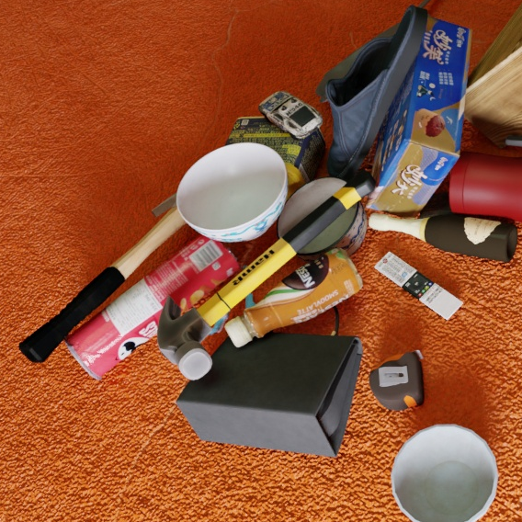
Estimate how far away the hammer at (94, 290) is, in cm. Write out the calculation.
Edges: (25, 357), (177, 210)
Actual span across the line of sight: about 27.5 cm
Apparent span = sqrt((177 - 25)^2 + (357 - 210)^2) = 211 px
Focal length: about 840 px
Distance from the camera = focal length * actual span / apparent span = 840 * 27.5 / 211 = 109.5 cm
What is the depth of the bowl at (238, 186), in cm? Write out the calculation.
Edges: (176, 190), (288, 190)
Actual span across the line of sight: about 14.2 cm
Apparent span = 288 - 176 = 112 px
Distance from the camera = focal length * actual span / apparent span = 840 * 14.2 / 112 = 106.5 cm
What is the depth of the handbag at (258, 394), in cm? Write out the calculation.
Edges: (178, 396), (353, 396)
Actual span across the line of sight: about 20.3 cm
Apparent span = 353 - 178 = 175 px
Distance from the camera = focal length * actual span / apparent span = 840 * 20.3 / 175 = 97.4 cm
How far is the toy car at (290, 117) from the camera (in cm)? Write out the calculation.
Edges: (266, 98), (315, 129)
Actual span across the line of sight: about 7.8 cm
Apparent span = sqrt((315 - 266)^2 + (129 - 98)^2) = 58 px
Distance from the camera = focal length * actual span / apparent span = 840 * 7.8 / 58 = 113.0 cm
